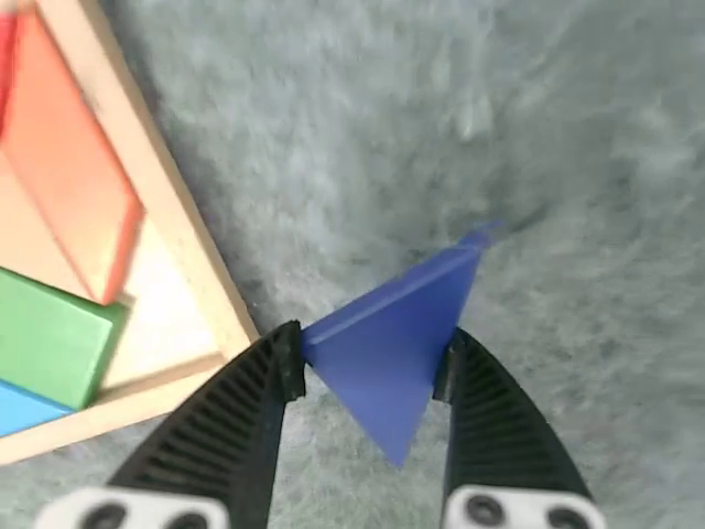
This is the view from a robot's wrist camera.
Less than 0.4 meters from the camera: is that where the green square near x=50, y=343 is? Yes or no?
Yes
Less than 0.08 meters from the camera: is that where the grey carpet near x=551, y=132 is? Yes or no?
No
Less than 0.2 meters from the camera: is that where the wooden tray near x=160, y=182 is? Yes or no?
Yes
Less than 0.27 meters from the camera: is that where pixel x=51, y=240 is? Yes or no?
Yes
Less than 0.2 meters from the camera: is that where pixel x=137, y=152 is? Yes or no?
Yes
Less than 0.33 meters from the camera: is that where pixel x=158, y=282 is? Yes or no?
Yes
